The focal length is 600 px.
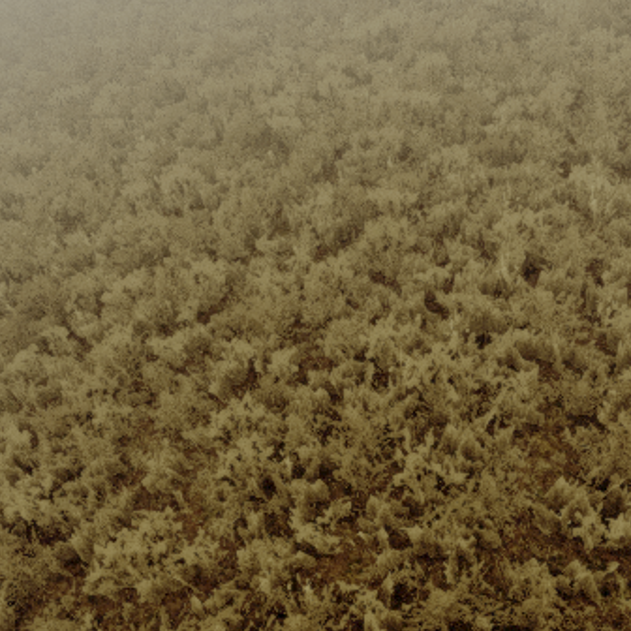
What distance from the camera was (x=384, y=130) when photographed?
8.88 m

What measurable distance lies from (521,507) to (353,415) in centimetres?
153

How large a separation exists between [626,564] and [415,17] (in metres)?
10.8

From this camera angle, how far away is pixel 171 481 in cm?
576

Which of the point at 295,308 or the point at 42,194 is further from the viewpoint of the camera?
the point at 42,194

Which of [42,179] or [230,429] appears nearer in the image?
[230,429]

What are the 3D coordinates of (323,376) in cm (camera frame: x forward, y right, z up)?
(616, 6, -63)

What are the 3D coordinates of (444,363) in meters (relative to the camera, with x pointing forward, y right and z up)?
(5.64, 1.14, -0.45)

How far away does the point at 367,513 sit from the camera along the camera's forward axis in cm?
523

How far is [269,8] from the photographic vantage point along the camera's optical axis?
1430 centimetres

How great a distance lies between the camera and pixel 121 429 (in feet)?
20.9

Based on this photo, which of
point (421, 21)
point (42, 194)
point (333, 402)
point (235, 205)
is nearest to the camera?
point (333, 402)

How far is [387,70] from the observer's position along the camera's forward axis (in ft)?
35.8

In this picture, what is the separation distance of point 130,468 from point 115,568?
122 centimetres

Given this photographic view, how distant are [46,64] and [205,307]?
39.9 feet

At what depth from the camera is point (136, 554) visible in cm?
500

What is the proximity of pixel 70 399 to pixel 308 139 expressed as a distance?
5644 millimetres

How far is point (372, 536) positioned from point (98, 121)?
9.61 meters

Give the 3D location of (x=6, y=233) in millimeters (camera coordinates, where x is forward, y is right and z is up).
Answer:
(9489, -5130, 1348)

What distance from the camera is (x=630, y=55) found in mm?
9145

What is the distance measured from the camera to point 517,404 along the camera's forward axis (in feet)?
18.4

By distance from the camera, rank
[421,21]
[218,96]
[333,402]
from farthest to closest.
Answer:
[421,21] → [218,96] → [333,402]

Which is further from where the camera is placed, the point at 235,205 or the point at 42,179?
the point at 42,179
